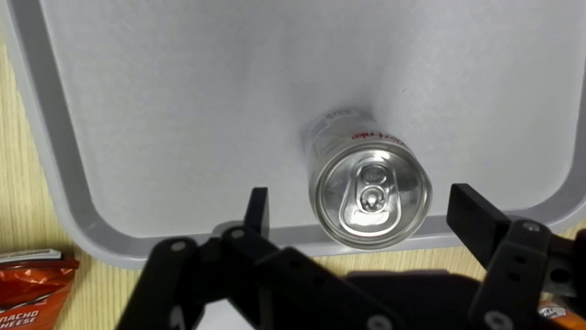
What is the distance between the camera and the can @ (372, 197)? (Unit: mm) No need to be exact. Leave out the unit.
Answer:
152
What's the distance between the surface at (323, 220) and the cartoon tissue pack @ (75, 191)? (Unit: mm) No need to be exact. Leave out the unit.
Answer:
Not in the image
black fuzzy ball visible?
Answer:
No
